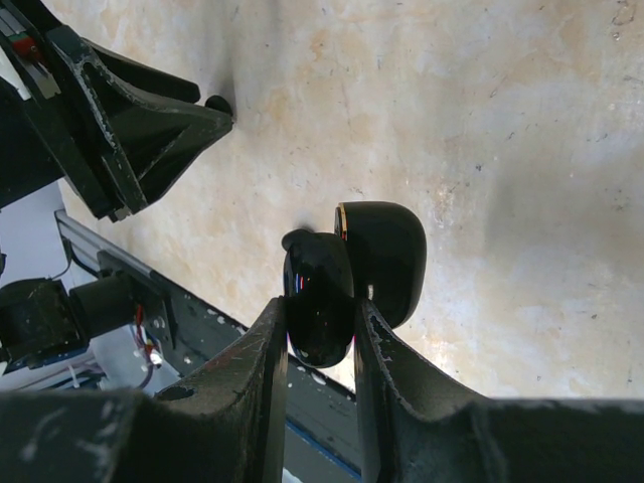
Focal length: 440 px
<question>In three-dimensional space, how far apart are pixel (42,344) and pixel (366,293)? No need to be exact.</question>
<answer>roughly 425 mm</answer>
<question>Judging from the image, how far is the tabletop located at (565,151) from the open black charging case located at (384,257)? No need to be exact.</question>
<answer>roughly 77 mm</answer>
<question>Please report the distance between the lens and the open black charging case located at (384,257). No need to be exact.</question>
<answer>roughly 137 mm</answer>
